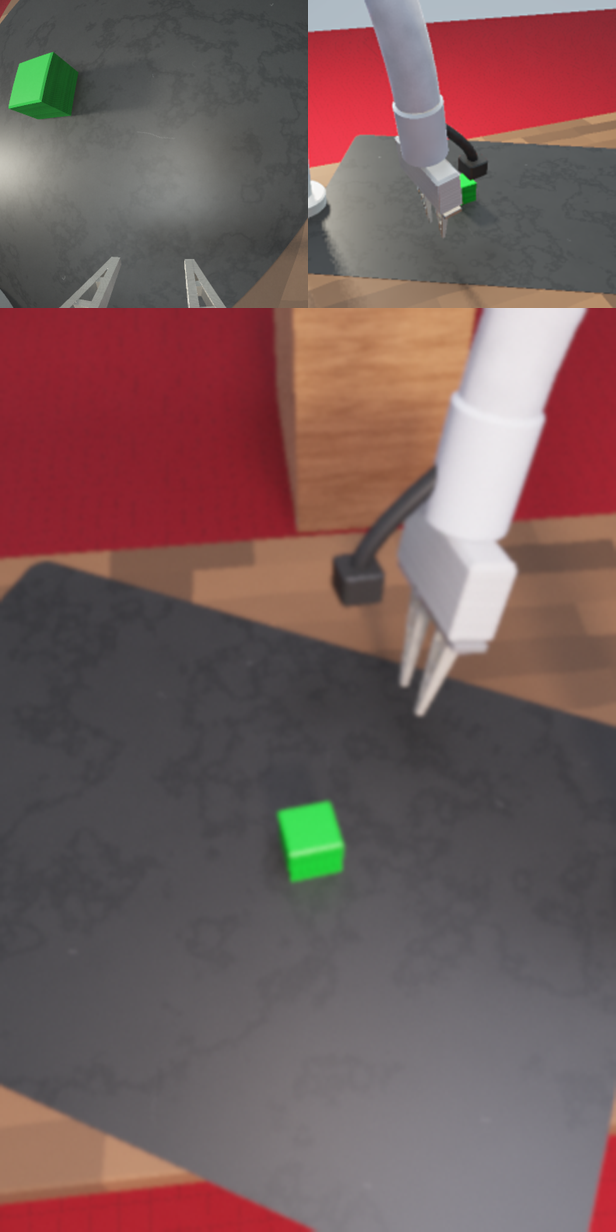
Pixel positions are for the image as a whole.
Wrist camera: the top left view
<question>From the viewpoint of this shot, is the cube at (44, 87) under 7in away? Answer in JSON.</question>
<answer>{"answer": true}</answer>
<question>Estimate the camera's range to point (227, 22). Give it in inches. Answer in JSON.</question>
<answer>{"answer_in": 5.1}</answer>
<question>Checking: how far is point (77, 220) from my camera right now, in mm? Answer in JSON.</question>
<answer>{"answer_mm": 140}</answer>
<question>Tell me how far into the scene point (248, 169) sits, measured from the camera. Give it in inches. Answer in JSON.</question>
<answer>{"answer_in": 4.6}</answer>
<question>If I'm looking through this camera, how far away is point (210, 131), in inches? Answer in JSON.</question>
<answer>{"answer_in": 4.9}</answer>
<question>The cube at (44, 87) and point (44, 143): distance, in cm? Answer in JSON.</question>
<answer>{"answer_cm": 5.3}</answer>
